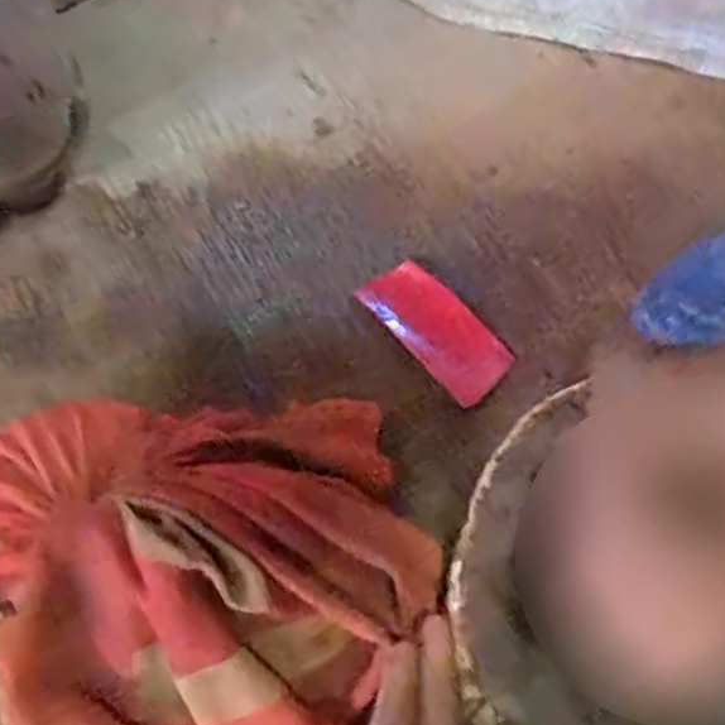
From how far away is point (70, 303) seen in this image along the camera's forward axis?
1.763 feet

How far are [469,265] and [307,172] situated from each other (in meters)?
0.14

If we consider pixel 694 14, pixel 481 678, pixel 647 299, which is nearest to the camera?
pixel 481 678

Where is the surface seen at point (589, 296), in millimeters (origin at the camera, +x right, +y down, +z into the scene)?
(135, -40, 497)

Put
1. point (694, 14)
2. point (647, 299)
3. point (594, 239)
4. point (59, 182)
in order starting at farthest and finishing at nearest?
point (694, 14) > point (59, 182) > point (594, 239) > point (647, 299)

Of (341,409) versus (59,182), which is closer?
(341,409)

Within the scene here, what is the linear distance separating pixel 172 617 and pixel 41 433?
0.379ft

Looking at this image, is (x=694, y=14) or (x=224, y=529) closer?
(x=224, y=529)

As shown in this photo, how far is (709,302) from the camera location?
0.42 metres

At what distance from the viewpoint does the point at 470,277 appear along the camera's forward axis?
51.7cm

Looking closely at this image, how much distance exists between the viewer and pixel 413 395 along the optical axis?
17.91 inches

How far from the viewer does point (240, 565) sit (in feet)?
1.12

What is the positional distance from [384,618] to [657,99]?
43.2 cm

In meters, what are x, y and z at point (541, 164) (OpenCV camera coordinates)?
(0.122, -0.135, 0.569)

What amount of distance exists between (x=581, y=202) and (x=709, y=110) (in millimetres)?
134

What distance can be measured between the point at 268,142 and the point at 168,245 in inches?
4.35

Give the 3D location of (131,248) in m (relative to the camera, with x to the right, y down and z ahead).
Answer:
(-0.145, -0.073, 0.554)

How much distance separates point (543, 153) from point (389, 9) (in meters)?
0.22

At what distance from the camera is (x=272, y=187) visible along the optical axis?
586 millimetres

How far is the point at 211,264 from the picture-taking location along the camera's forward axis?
0.55m

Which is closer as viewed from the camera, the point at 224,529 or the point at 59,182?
the point at 224,529

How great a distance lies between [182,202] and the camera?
1.901 feet

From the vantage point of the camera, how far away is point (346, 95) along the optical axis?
637mm
